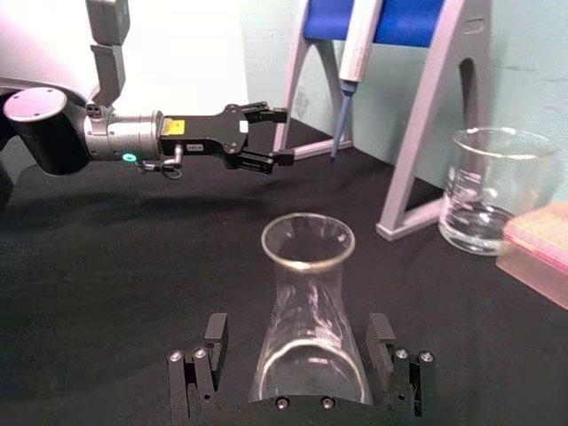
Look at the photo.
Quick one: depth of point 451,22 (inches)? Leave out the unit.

12.5

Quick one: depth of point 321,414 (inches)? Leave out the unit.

3.9

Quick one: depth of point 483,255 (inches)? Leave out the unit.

14.9

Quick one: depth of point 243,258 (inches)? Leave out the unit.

15.5

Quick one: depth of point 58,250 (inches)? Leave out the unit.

16.8

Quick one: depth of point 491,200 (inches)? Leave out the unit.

13.7

